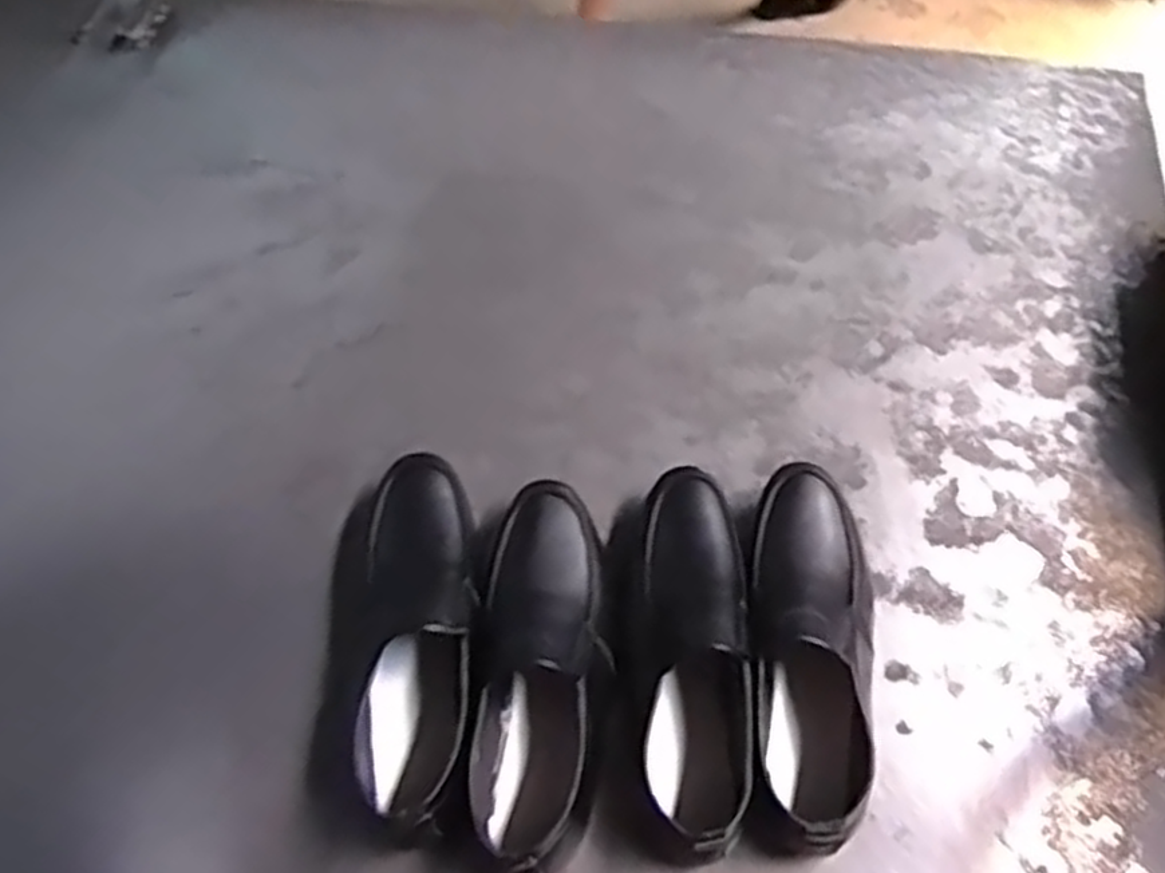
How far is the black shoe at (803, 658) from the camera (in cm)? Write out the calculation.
Edges: (805, 461), (813, 856)
True size parallel to the image plane ≈ 29.4 cm
Size in pixels = sqrt((813 - 805)^2 + (856 - 461)^2) = 395 px
Focal length ≈ 970 px
Depth = focal length * true size / size in pixels = 970 * 29.4 / 395 = 72.2 cm
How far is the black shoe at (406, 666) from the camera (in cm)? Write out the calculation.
Edges: (428, 453), (403, 834)
True size parallel to the image plane ≈ 28.3 cm
Size in pixels = sqrt((428 - 403)^2 + (834 - 453)^2) = 382 px
Depth = focal length * true size / size in pixels = 970 * 28.3 / 382 = 71.9 cm
